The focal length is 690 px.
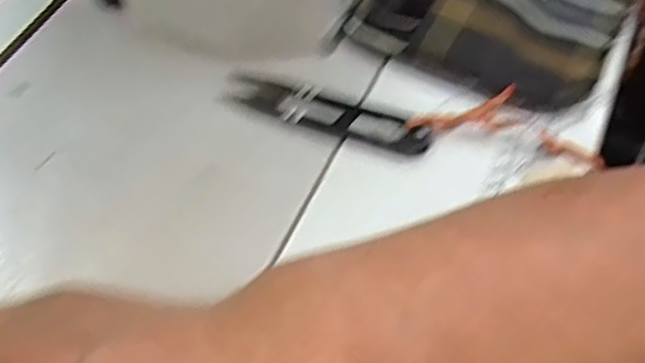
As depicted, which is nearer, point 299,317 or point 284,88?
point 299,317

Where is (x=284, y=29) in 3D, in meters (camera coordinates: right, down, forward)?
(-0.018, -0.074, 0.337)

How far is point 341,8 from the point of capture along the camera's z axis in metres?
0.351

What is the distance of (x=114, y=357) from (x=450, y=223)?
120mm

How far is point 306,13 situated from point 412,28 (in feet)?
0.175

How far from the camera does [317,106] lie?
0.324m

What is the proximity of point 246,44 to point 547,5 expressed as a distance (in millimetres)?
156

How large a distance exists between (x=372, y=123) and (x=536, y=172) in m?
0.075

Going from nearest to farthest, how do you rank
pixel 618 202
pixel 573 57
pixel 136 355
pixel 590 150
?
pixel 136 355 → pixel 618 202 → pixel 590 150 → pixel 573 57

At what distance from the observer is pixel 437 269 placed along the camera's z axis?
21.8cm

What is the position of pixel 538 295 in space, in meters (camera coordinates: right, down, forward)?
(0.068, 0.036, 0.216)

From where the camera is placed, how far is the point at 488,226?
9.37 inches

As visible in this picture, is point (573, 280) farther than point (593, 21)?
No

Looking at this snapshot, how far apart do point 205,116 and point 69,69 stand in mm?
79

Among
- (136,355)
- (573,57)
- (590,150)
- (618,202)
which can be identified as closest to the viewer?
(136,355)

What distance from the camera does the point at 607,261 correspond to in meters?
0.220

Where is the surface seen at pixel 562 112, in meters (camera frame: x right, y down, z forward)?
(0.110, -0.032, 0.315)

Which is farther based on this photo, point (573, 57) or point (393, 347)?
point (573, 57)

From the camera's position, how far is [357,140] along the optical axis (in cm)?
31.1

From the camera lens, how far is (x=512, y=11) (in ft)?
1.136

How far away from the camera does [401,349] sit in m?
0.203

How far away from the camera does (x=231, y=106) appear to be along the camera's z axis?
1.090 feet
